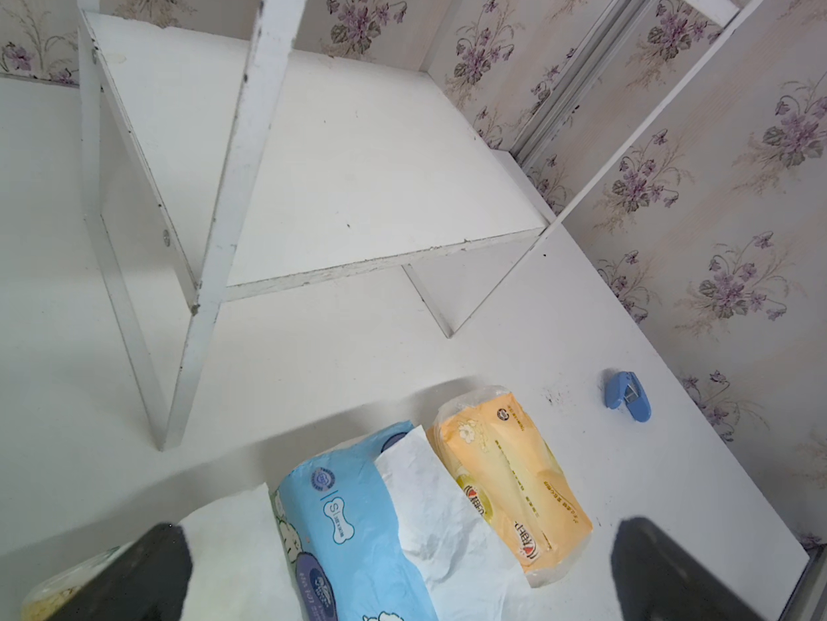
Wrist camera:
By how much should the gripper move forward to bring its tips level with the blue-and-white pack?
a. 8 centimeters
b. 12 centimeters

a

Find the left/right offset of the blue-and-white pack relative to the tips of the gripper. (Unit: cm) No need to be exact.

left by 2 centimeters

